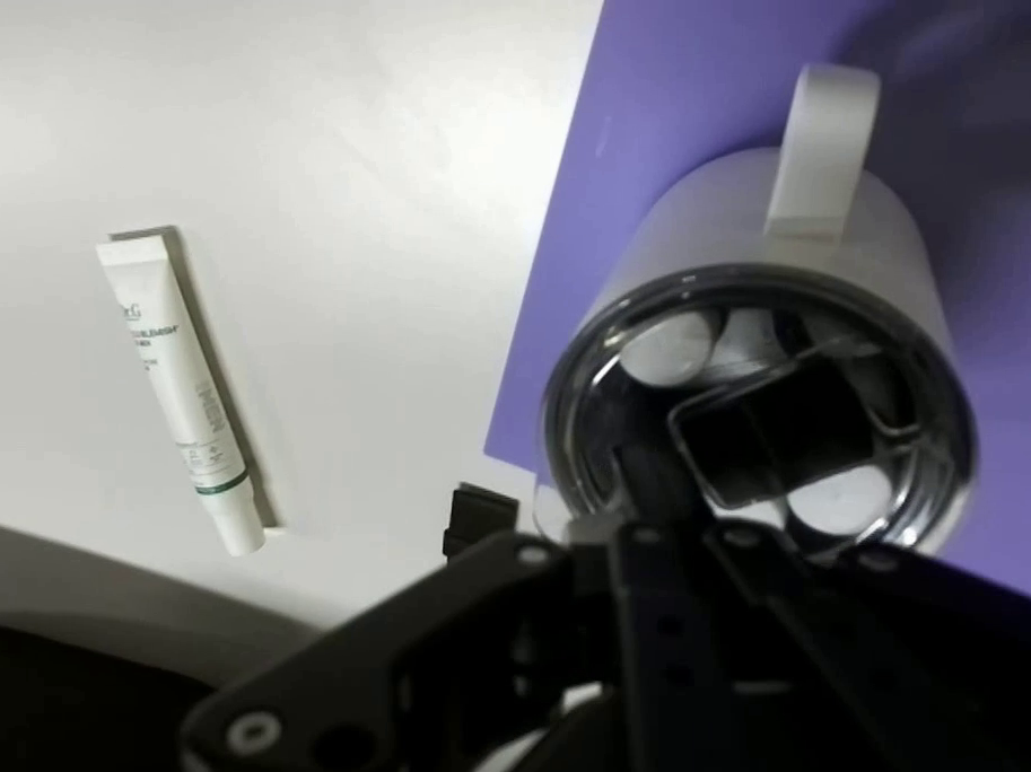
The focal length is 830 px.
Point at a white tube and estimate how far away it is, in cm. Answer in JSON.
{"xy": [131, 257], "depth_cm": 31.9}
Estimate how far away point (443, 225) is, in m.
0.278
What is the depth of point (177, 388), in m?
0.334
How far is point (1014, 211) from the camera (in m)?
0.219
